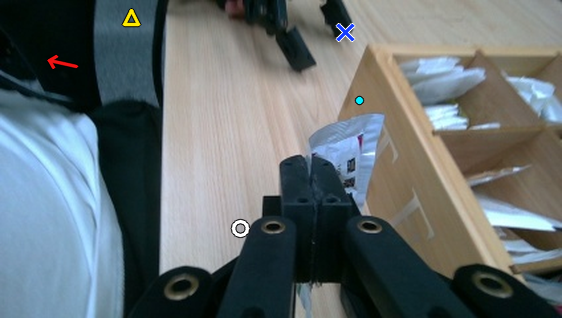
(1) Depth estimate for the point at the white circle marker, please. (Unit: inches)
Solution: 7
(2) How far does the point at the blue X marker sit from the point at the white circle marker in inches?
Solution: 9
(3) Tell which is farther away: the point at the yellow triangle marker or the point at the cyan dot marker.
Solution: point at the yellow triangle marker
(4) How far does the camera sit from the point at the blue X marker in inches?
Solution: 12
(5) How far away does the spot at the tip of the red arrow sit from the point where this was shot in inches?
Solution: 13
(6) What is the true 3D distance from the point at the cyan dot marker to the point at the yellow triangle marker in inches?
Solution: 56
